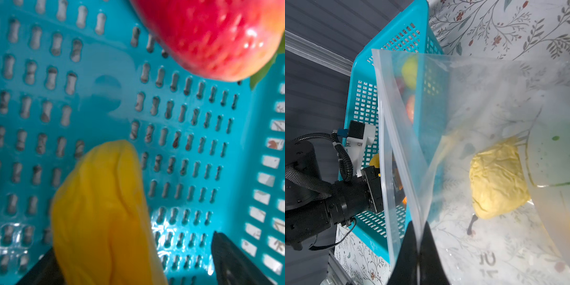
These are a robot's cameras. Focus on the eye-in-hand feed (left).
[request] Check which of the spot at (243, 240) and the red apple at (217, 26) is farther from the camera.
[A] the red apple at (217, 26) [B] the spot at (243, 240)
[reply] B
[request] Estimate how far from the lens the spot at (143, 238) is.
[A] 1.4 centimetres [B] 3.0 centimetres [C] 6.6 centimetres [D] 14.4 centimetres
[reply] C
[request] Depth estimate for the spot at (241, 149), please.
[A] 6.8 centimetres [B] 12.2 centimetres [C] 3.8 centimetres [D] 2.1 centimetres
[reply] B
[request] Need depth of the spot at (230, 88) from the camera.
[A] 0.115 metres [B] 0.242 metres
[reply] A
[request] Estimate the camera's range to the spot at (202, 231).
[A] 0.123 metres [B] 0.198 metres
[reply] A
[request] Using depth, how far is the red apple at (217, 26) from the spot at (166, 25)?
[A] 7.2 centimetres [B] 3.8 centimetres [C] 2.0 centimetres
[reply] C
